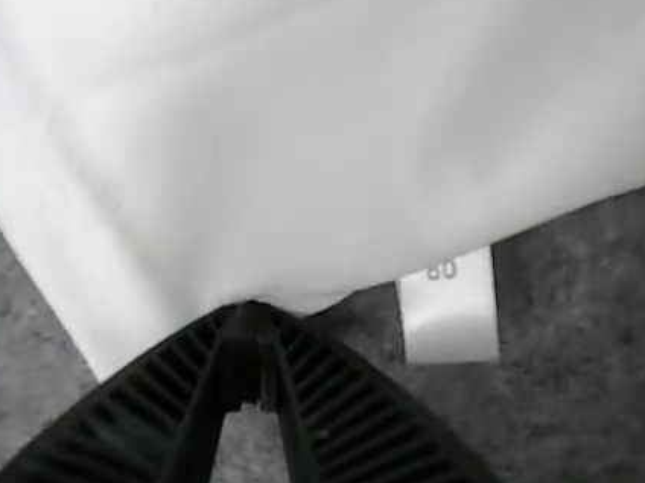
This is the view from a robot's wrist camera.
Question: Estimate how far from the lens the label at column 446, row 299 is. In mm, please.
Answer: 122 mm or so.

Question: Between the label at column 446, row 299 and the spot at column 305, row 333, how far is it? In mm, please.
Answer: About 26 mm, straight-line.

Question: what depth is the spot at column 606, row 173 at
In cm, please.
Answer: Roughly 11.4 cm.

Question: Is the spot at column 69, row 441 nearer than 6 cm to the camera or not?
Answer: no

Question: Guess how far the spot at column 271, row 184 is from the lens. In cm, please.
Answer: Looks like 11.3 cm.

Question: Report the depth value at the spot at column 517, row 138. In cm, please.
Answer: The camera is 11.1 cm from the spot at column 517, row 138.

